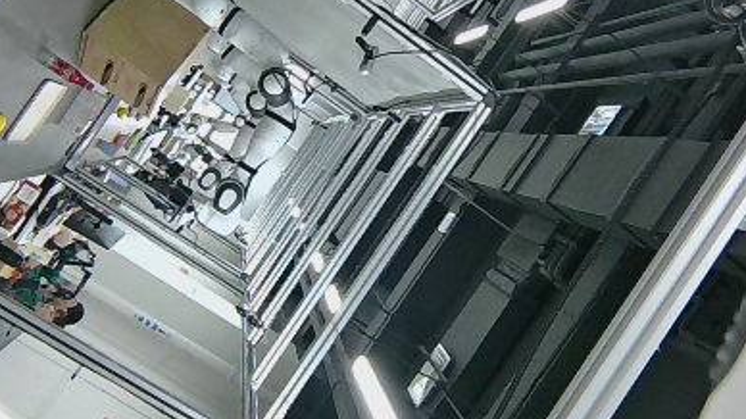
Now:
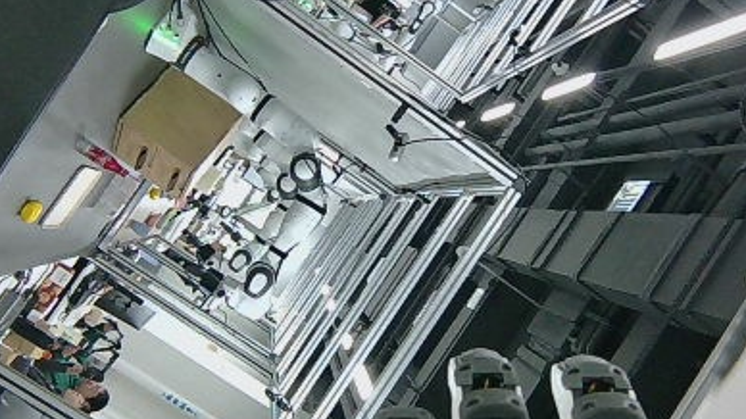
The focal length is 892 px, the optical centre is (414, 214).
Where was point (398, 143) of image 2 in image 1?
[368, 56]
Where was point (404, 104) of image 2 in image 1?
[375, 16]
